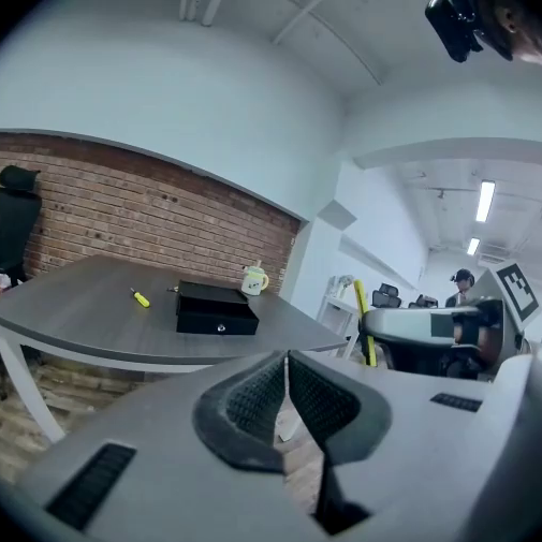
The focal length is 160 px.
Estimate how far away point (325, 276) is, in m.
1.576
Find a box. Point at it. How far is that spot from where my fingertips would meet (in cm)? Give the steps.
Where the fingertips would meet: at (293, 347), depth ≈ 11.0 cm
Box: at (215, 309), depth ≈ 52.1 cm
Ahead = object depth − fingertip depth = 52.1 − 11.0 = 41.1 cm
Right of the fingertips ≈ -23.6 cm
Down from the fingertips ≈ 7.2 cm
Total distance = √(ahead² + right² + down²) = √(41.1² + (-23.6)² + 7.2²) = 47.9 cm
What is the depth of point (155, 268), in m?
0.796
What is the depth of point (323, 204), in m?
1.288
